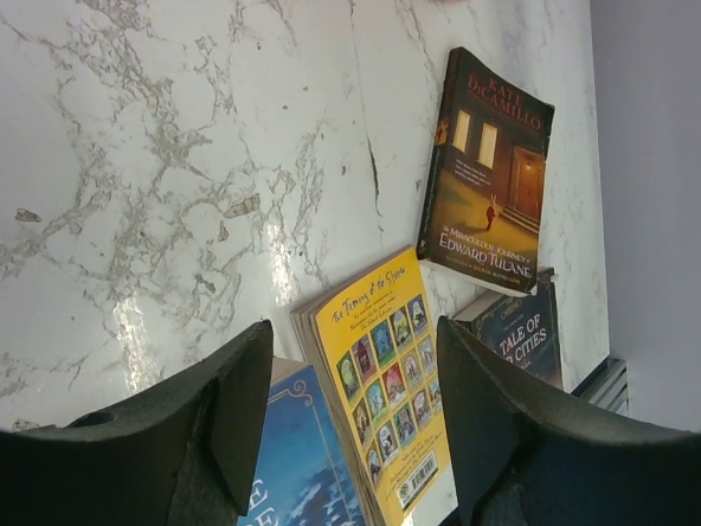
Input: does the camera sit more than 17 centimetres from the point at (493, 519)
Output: no
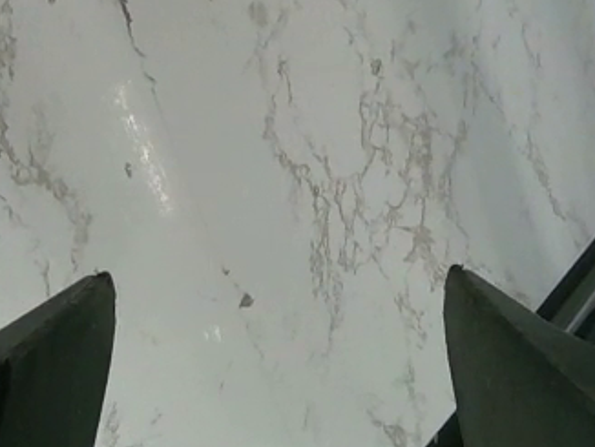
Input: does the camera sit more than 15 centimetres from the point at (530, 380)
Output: no
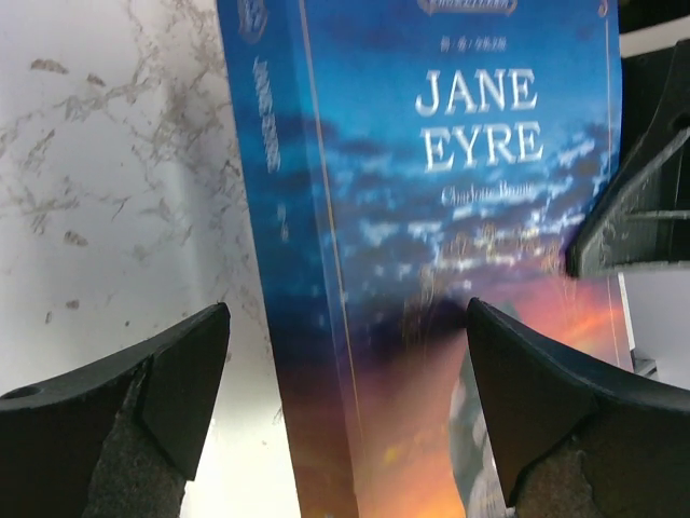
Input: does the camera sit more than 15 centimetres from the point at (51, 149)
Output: yes
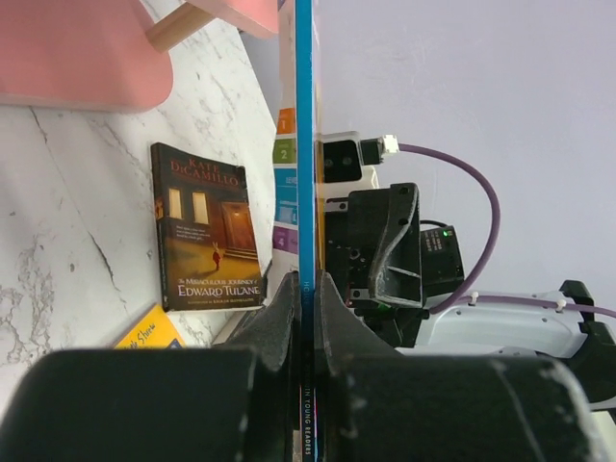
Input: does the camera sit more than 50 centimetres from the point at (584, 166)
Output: yes
